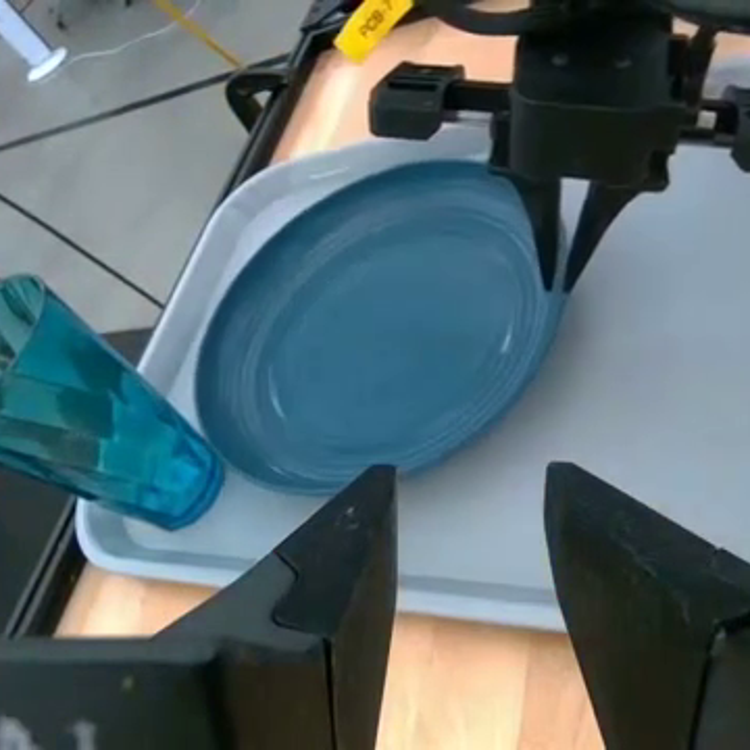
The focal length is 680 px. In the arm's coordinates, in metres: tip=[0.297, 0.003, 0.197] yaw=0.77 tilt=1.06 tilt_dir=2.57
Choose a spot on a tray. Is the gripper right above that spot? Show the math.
Tray: pixel (709, 394)
Where the gripper would land: (642, 739)
Gap right in the image ≈ 0.062 m
Gap up in the image ≈ 0.145 m
Image right, in the arm's axes = (cos(yaw), sin(yaw)) = (cos(0.77), sin(0.77)) = (0.718, 0.696)
Image up, in the arm's axes = (-sin(yaw), cos(yaw)) = (-0.696, 0.718)
Move = gap right × image right + gap up × image up = 0.062 × (0.718, 0.696) + 0.145 × (-0.696, 0.718) = (-0.056, 0.147) m
New position = tip + move = (0.297, 0.003) + (-0.056, 0.147) = (0.241, 0.150) m
Distance to move = √((-0.056)² + 0.147²) = 0.157 m
Lined up (within 0.02 m)? 0.157 ≥ 0.02, so no
